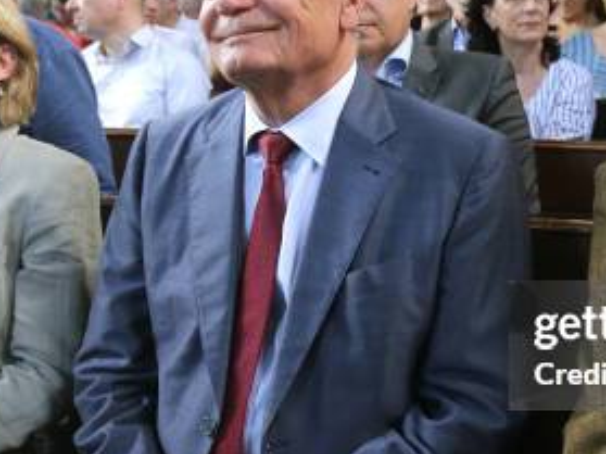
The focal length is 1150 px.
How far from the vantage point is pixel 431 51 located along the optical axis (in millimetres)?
3518

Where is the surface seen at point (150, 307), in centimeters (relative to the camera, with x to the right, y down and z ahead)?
(-25, 13, 196)

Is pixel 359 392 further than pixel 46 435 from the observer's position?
No

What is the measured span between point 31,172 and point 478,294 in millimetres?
908

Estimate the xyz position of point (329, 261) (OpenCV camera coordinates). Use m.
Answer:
(0.04, 0.05, 1.77)

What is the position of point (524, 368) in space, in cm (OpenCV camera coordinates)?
(35, 22, 182)

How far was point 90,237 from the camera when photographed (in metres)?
2.21

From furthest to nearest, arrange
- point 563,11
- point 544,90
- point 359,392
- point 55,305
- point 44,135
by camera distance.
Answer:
1. point 563,11
2. point 544,90
3. point 44,135
4. point 55,305
5. point 359,392

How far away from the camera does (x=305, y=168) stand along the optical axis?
1.90m

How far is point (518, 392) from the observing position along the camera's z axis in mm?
1814

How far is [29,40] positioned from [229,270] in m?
0.84

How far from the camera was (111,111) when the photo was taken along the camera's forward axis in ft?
16.2

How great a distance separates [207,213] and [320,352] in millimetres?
316

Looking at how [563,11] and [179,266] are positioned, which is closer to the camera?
[179,266]

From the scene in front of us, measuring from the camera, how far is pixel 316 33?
185 centimetres

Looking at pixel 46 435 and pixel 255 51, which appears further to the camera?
pixel 46 435

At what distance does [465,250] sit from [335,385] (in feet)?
0.95

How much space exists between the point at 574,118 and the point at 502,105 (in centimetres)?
79

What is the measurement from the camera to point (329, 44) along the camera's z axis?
1884mm

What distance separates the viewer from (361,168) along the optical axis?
1.83 m

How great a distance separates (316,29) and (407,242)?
1.23ft

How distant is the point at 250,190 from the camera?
194cm

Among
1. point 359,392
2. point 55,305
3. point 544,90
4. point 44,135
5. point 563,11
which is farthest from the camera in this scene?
point 563,11
